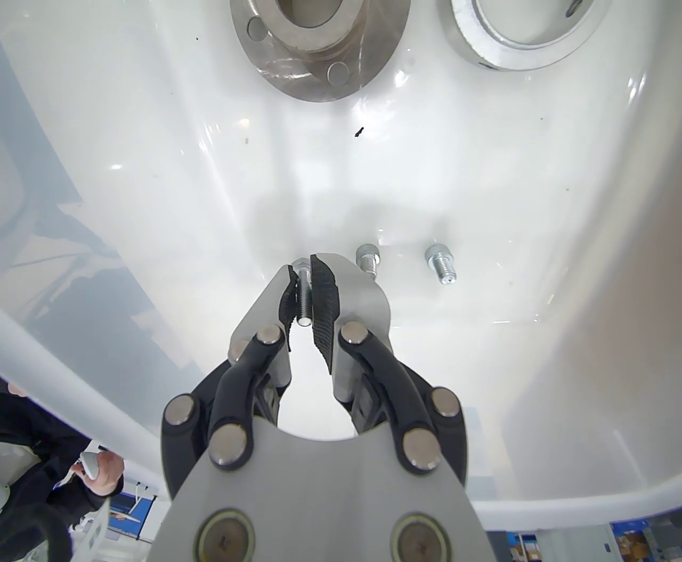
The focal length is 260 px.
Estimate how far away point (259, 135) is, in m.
0.11
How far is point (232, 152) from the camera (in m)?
0.11
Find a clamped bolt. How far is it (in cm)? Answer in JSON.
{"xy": [303, 300], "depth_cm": 12.1}
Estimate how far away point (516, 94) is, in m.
0.09
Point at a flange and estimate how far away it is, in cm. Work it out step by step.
Pixel: (319, 59)
Opposite edges: (244, 51), (394, 51)
Apparent size = 394 − 244 = 150 px
True size ≈ 4.9 cm
Depth = focal length × true size ÷ apparent size = 260 × 4.9 ÷ 150 = 8.5 cm
